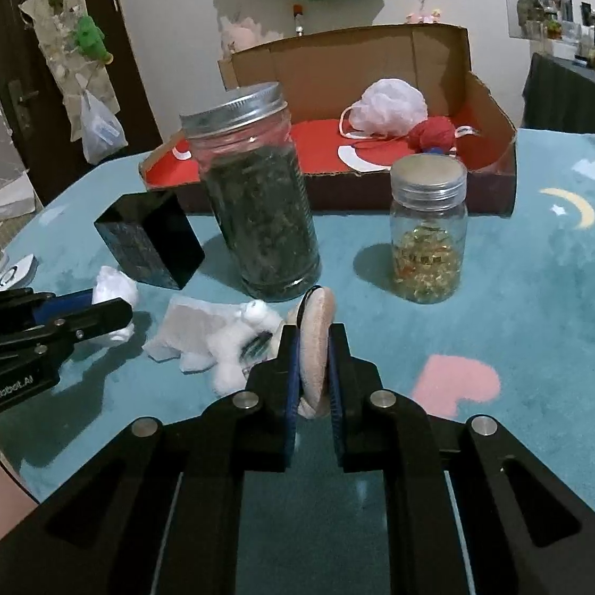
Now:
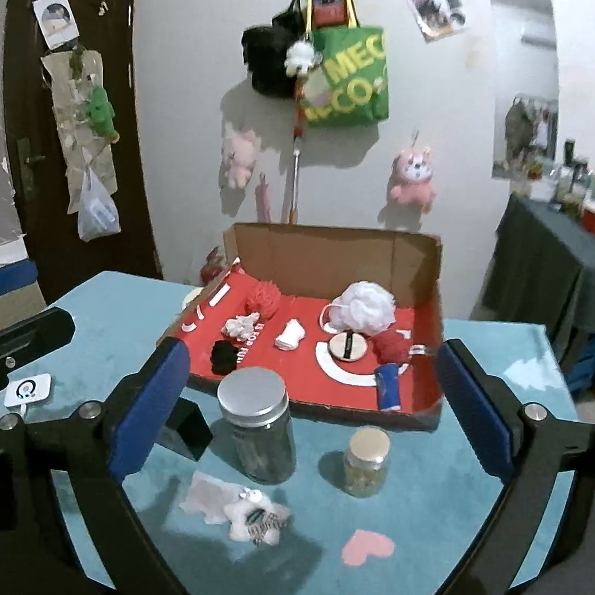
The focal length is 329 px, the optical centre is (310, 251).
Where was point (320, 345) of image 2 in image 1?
[342, 148]
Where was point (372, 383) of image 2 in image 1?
hidden
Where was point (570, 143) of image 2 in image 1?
[586, 5]
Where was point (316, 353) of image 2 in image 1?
[338, 154]
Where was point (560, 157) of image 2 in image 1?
[578, 18]
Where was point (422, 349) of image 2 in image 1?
[470, 130]
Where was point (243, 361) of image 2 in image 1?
hidden
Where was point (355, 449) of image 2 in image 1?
[410, 175]
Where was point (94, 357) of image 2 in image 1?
[83, 224]
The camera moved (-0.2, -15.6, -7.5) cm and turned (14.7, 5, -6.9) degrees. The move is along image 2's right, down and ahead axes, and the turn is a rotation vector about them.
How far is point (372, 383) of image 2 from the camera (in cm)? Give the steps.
Same point in image 1: hidden, so can't triangulate
Depth ≈ 39.2 cm
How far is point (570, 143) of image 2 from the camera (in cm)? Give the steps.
Same point in image 1: (586, 5)
Lens distortion: too large to triangulate
Depth ≈ 97.6 cm
